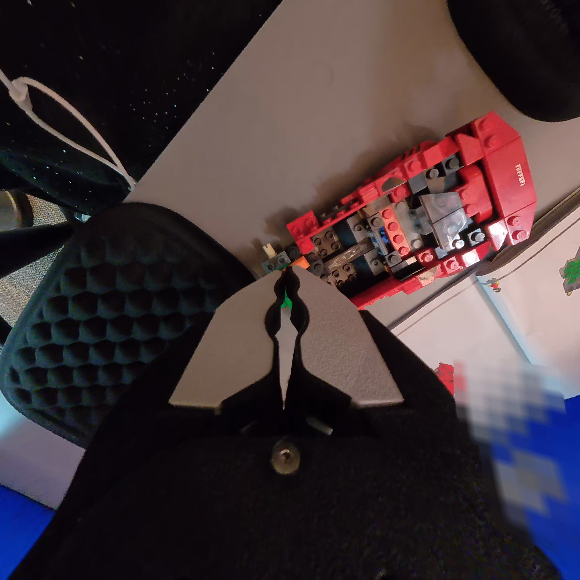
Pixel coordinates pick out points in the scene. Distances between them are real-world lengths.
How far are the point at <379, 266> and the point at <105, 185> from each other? Estimated: 18.8 cm.
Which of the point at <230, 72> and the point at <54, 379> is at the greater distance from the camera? The point at <54, 379>, I'd say.
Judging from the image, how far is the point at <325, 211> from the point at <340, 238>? Straight line: 1.9 cm.
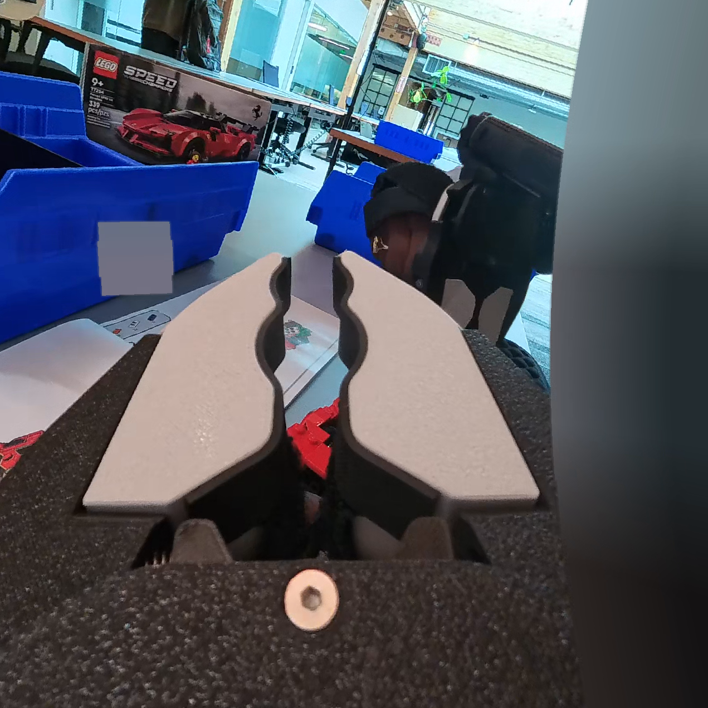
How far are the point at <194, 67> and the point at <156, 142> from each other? Estimated: 315.8 cm.
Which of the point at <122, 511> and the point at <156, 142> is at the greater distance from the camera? The point at <156, 142>, I'd say.
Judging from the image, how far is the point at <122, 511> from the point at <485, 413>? Straight line: 5.9 cm.
